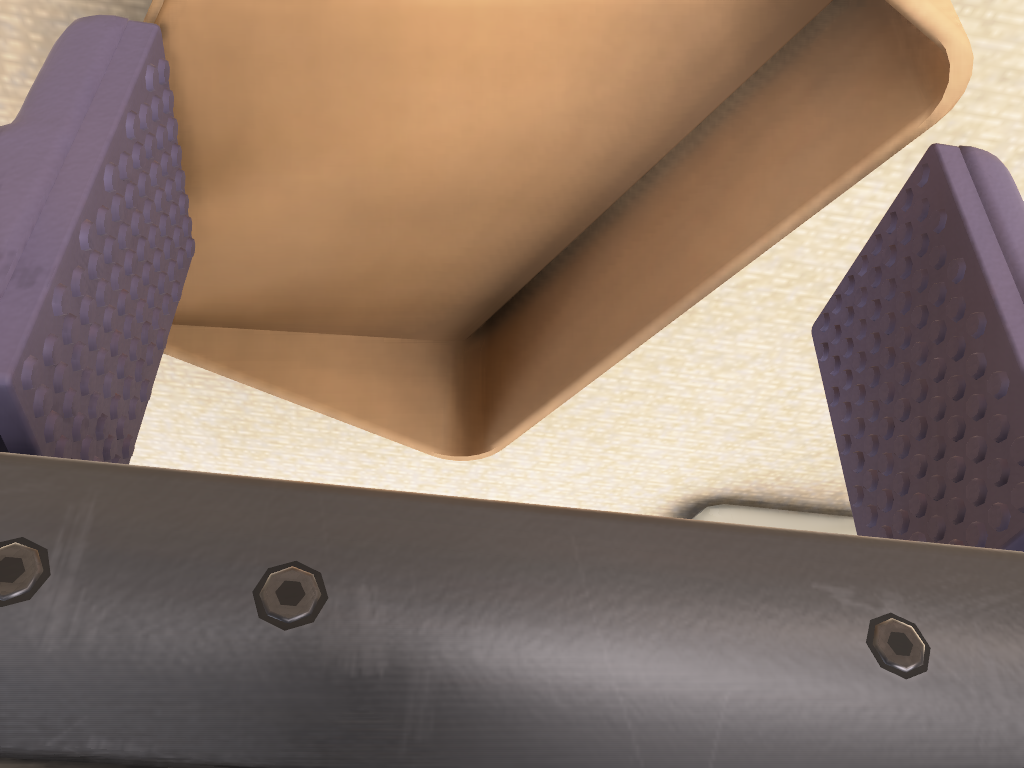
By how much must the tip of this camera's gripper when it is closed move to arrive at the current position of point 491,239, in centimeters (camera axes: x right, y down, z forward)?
(-0.7, -0.1, 4.5)

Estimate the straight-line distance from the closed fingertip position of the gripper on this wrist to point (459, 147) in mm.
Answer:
24

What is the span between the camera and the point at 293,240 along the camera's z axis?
155 millimetres

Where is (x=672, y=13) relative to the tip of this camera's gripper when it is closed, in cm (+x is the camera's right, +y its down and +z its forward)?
(1.9, -2.8, 0.5)

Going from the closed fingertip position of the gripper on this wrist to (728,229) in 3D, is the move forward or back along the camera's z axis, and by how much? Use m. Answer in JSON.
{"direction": "forward", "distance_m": 0.020}

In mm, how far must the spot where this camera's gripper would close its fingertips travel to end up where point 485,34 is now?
23

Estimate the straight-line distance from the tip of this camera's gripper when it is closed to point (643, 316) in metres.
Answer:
0.04

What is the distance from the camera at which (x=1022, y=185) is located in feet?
0.69

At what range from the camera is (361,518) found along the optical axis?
6.7cm

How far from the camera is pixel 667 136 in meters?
0.16

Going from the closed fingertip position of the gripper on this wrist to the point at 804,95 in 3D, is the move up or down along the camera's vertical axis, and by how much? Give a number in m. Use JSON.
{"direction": "up", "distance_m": 0.019}

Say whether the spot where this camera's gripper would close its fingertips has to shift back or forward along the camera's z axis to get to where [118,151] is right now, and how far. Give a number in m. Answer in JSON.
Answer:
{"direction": "back", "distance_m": 0.031}

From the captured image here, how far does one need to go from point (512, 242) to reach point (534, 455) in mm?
134

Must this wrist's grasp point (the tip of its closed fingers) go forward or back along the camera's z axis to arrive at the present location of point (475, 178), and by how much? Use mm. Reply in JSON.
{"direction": "forward", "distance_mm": 26}

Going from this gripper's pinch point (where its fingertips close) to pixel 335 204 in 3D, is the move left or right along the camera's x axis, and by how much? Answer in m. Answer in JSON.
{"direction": "left", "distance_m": 0.032}

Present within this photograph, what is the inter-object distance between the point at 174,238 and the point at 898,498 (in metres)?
0.10

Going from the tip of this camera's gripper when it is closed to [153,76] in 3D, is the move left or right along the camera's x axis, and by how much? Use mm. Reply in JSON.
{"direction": "left", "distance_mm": 44}

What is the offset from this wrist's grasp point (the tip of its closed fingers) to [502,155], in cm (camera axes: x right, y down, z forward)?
(-0.5, -1.2, 2.3)

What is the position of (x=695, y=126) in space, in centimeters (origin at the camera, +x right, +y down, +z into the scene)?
(3.2, -4.4, 16.2)

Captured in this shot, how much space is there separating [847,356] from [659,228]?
44mm
